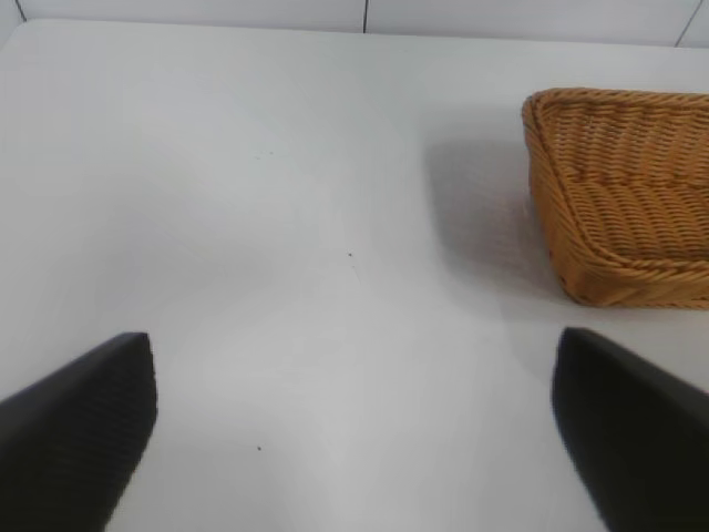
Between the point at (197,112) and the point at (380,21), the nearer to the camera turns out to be the point at (197,112).
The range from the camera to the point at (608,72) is twenty-six inches.
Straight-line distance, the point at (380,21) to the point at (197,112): ten inches.
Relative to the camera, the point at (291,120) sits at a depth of twenty-three inches.
